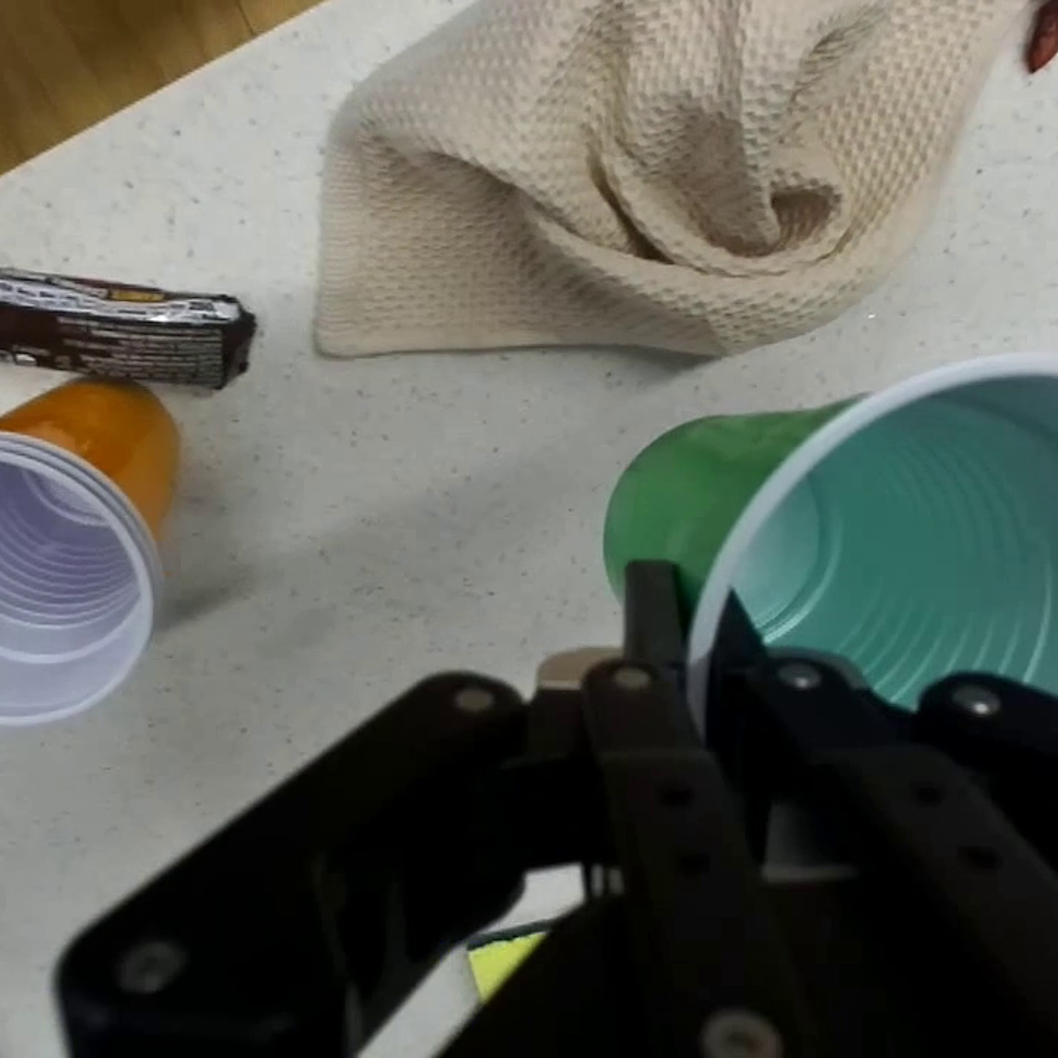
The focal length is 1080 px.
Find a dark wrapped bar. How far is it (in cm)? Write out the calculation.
Position in the image: (72, 328)
Edges: (63, 371), (74, 276)
Size in the image = √((74 - 63)² + (371 - 276)²) = 96 px
Real size ≈ 3.7 cm
Distance = focal length × real size / size in the image = 1080 × 3.7 / 96 = 41.6 cm
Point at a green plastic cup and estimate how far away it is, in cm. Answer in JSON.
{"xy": [979, 545], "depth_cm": 22.3}
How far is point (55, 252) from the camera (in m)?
0.400
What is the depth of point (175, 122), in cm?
38.6
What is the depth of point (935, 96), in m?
0.396
